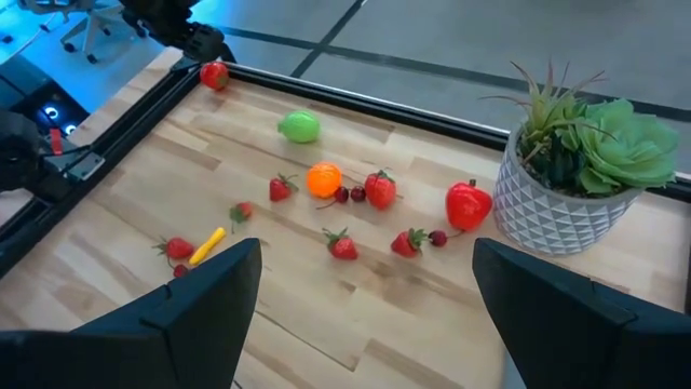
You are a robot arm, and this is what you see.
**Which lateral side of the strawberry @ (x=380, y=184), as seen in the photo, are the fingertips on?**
Left

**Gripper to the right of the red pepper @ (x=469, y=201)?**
No

